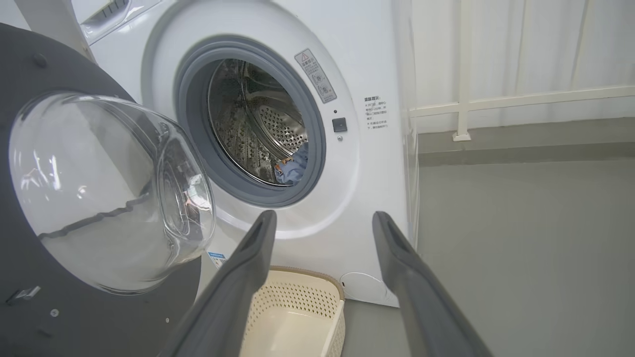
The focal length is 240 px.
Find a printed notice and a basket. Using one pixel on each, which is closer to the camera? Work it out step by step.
Printed notice: pixel (305, 58), depth ≈ 35.6 cm
Basket: pixel (294, 327), depth ≈ 61.8 cm
Comparison: 35.6 < 61.8
Closer: printed notice
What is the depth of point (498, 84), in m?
1.034
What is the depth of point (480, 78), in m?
1.050
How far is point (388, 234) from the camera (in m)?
0.088
